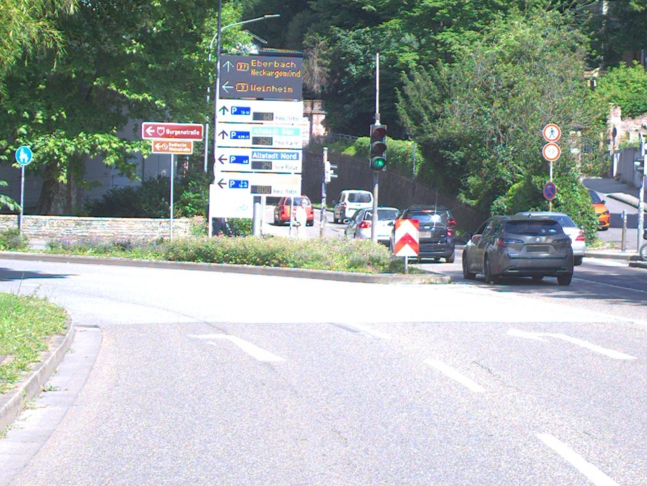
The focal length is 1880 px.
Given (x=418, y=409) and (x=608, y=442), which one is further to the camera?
(x=418, y=409)

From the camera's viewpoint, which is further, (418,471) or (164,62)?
(164,62)

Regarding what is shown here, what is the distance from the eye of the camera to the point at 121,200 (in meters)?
69.4

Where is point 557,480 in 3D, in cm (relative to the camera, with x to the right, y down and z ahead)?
(129, 130, 1033)

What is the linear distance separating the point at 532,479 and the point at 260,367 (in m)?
7.22

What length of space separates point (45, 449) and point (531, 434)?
315 cm

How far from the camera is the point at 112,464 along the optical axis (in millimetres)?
10850

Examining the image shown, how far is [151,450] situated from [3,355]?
16.7 ft

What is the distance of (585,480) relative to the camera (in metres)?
10.4

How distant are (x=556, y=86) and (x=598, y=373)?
4708cm

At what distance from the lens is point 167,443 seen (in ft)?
38.8

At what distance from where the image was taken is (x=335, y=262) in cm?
4173

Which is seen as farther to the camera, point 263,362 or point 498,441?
point 263,362

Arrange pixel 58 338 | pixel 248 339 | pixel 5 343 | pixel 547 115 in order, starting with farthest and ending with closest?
pixel 547 115 > pixel 248 339 > pixel 58 338 > pixel 5 343

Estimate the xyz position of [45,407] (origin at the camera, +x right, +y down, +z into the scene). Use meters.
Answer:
(-2.03, 1.19, 13.84)

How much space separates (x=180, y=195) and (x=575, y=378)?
2069 inches

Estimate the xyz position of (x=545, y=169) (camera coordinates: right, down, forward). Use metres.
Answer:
(7.43, -2.44, 62.91)

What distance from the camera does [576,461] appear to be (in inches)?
439

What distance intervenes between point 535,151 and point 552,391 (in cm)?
5622

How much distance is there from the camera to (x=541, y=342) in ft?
67.5

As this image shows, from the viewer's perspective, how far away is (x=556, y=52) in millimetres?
70684

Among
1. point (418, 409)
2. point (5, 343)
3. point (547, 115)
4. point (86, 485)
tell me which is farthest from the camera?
point (547, 115)

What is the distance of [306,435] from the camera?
12.4 meters
